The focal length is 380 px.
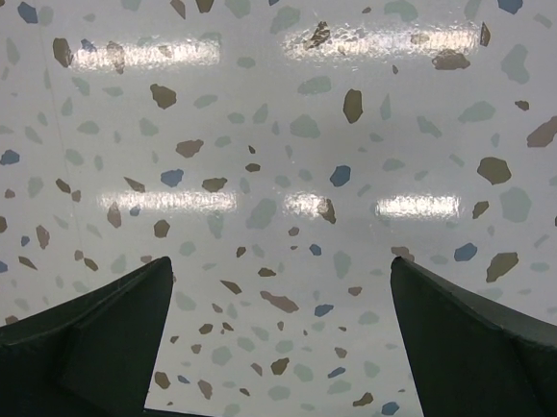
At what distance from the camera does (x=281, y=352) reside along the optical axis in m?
0.30

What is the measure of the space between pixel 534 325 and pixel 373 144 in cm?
17.9

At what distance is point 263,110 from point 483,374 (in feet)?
0.68

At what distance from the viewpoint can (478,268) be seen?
255 mm

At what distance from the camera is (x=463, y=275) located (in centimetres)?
25.8

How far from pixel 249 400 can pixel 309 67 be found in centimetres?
27.1

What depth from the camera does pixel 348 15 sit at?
8.96 inches

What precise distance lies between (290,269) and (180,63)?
161 millimetres

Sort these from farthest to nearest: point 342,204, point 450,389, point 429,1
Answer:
point 342,204 → point 429,1 → point 450,389

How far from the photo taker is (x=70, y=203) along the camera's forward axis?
0.979 feet

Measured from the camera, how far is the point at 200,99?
257mm

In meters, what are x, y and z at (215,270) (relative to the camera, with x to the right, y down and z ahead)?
(-0.049, 0.048, 0.292)

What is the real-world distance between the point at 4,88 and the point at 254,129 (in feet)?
0.62

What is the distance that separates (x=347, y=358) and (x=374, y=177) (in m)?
0.15

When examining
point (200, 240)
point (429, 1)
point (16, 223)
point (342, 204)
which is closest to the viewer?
point (429, 1)

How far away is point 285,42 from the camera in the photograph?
238 millimetres

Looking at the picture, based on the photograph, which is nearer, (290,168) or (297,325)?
(290,168)

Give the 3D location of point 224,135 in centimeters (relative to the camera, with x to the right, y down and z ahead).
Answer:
(-3.7, -5.0, 26.1)

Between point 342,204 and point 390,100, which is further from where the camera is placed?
point 342,204

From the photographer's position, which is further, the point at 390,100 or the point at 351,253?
the point at 351,253

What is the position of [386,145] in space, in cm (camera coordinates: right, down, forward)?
(6.9, -4.1, 24.4)

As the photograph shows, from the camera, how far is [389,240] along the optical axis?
10.28 inches

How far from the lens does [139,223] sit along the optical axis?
11.50 inches
